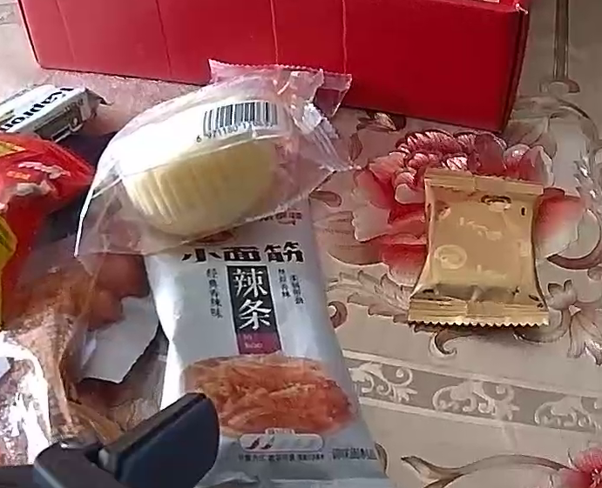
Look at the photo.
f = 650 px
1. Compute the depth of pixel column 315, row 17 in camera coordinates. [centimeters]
Close to 28.1 cm.
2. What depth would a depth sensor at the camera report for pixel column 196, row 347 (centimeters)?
Depth: 19.4 cm.
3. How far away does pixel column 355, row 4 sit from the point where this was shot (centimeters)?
26.9 cm.
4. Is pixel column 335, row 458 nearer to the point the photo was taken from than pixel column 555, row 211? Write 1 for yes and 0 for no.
1
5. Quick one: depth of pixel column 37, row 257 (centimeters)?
22.5 cm or so.
